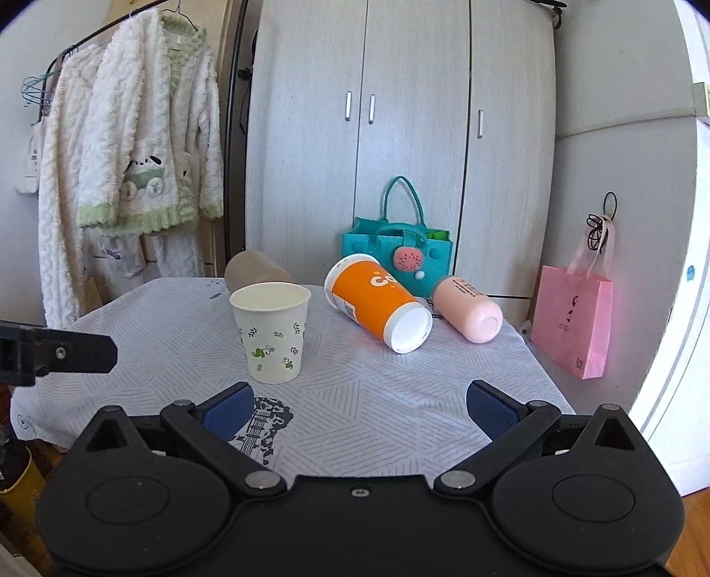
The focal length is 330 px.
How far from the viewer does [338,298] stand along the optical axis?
0.422 metres

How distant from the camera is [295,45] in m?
0.790

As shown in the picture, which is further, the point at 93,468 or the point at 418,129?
the point at 418,129

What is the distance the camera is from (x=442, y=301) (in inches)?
17.62

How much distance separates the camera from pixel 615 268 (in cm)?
68.4

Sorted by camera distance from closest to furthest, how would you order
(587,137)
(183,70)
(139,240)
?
(183,70) → (587,137) → (139,240)

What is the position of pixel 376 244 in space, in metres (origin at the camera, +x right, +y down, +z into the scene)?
(0.050, -0.174, 0.853)

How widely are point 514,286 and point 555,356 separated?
0.367 metres

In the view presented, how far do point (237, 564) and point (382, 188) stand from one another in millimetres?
1052

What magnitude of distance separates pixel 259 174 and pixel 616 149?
1.097m

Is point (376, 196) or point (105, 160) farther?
point (376, 196)

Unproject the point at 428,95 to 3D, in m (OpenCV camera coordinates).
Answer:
(0.225, -0.690, 0.876)

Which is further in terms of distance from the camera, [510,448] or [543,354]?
[543,354]

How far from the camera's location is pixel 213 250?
1.166 m

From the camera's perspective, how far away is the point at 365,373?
330 millimetres

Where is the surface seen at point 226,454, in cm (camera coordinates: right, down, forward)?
(-2.8, 3.1, 6.3)

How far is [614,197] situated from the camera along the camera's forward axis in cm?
67.7

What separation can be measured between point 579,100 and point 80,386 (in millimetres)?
1416

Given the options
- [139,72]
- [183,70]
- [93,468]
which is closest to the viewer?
[93,468]

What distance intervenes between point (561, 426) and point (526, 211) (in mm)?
1170

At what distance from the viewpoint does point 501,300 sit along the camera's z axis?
116.4 cm

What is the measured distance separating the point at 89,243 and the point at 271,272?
1.406 metres

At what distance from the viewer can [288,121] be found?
2.948 ft
